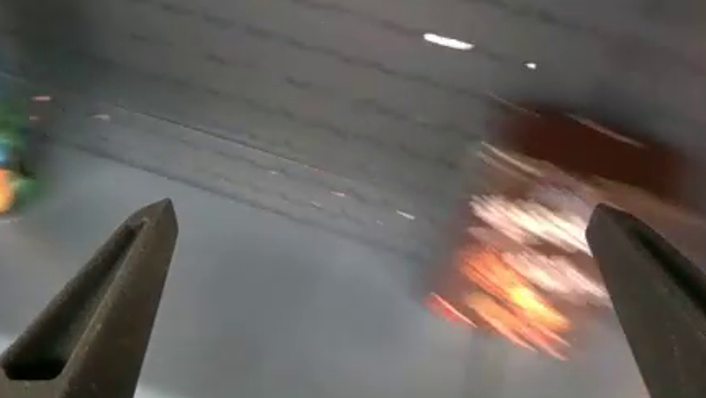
measured depth of the spot at pixel (638, 140) (cm): 31
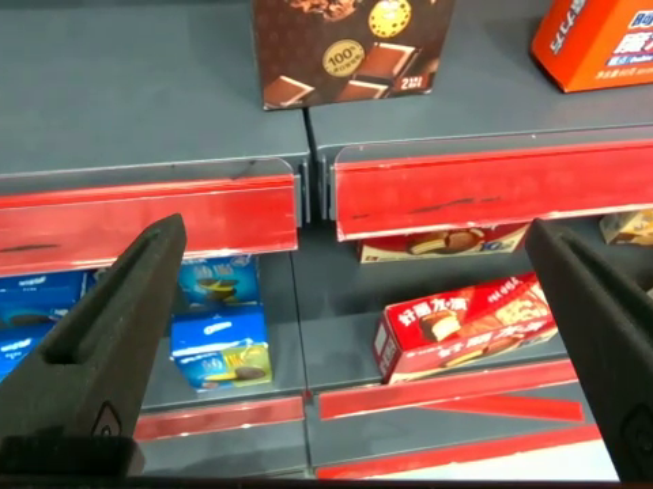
measured depth of the red box near (465, 326) (cm): 46
